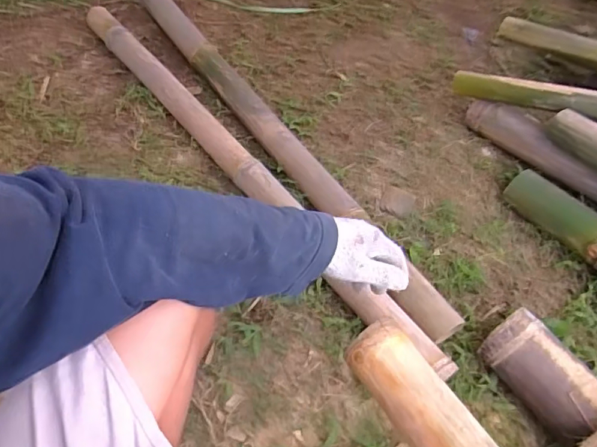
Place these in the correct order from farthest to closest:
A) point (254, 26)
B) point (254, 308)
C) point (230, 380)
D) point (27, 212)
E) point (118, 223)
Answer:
point (254, 26) > point (254, 308) > point (230, 380) > point (118, 223) > point (27, 212)

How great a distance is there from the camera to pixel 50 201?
1.076 ft

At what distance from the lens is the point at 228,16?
4.673 feet

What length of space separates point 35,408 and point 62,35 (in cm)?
120.1

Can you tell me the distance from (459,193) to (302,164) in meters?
0.347

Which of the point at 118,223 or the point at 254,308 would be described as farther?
the point at 254,308

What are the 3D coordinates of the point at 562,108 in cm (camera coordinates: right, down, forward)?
(54.5, -23.8, 102.0)

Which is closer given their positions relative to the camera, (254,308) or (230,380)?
(230,380)

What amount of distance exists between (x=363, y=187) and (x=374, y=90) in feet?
1.173

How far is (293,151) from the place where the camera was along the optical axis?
994 mm

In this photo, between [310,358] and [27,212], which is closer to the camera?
[27,212]

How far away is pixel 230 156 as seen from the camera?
3.223ft

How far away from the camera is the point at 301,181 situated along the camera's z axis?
98.8 cm

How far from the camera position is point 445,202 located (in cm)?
101.5

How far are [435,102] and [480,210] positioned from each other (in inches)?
14.26

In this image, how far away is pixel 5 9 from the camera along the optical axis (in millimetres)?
1371

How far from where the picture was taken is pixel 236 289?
494mm

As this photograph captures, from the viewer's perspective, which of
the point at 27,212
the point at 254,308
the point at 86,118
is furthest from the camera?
the point at 86,118

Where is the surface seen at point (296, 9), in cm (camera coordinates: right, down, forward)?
(-0.7, -66.7, 151.2)

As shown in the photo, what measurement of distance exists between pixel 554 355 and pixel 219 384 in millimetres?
502

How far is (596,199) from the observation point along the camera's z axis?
3.269ft

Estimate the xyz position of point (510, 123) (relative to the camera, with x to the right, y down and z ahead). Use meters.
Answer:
(0.472, -0.223, 1.095)

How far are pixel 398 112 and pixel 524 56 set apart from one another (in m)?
0.509
